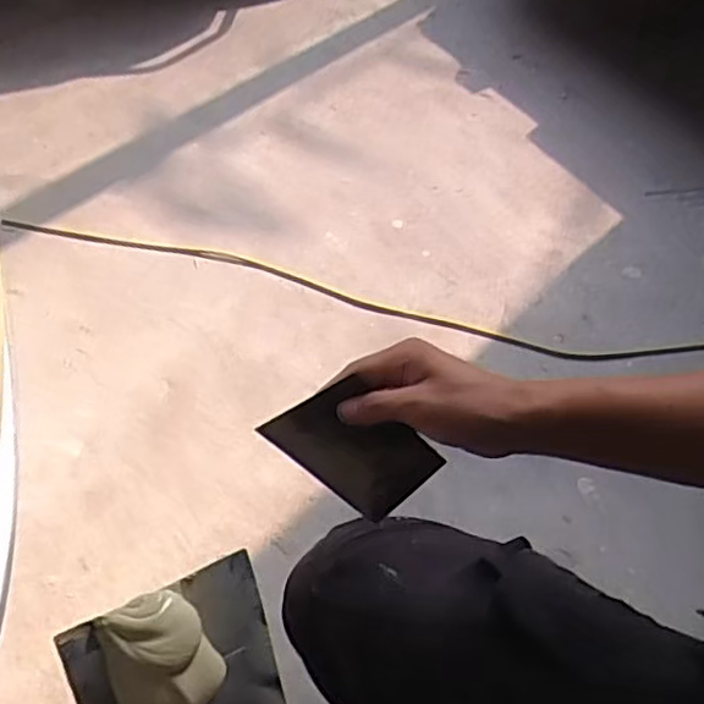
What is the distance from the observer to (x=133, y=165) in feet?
4.268

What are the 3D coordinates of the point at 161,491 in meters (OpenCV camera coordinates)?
(-0.252, 0.186, 0.950)

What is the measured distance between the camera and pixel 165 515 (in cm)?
92.7

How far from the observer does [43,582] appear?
866 millimetres

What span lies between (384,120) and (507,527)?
874 mm

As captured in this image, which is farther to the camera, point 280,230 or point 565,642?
point 280,230

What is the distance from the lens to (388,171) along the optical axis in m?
1.339

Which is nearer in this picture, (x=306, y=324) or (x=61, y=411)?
(x=61, y=411)

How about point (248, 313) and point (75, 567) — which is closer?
point (75, 567)

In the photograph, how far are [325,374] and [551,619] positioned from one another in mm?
585

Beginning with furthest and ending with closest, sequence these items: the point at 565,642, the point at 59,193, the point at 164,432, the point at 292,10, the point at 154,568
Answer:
the point at 292,10
the point at 59,193
the point at 164,432
the point at 154,568
the point at 565,642

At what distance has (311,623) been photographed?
630 millimetres

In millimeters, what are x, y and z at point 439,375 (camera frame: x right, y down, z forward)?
(58, 16, 471)

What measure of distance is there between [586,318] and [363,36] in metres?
0.891

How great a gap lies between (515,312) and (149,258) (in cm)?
60.5

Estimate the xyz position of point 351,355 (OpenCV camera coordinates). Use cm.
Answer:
(-0.1, 0.5, 109.7)

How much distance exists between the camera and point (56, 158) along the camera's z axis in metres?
1.278

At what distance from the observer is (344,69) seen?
1.544 m

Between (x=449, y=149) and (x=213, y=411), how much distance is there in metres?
0.736

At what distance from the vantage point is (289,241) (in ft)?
3.979

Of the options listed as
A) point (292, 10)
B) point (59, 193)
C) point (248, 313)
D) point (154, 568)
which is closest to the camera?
point (154, 568)

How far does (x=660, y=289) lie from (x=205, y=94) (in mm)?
953

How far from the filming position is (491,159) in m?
1.398
